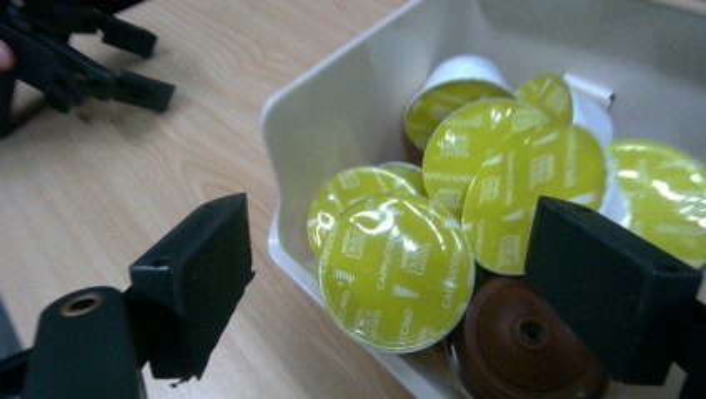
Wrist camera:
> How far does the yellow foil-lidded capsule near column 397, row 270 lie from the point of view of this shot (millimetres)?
121 mm.
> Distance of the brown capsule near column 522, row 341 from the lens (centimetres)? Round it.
10 cm.
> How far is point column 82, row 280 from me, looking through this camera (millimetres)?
211 mm.
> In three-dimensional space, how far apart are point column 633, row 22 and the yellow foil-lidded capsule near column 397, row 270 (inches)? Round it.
5 in.
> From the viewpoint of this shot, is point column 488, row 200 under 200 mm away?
Yes.
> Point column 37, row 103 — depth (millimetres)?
308 mm.
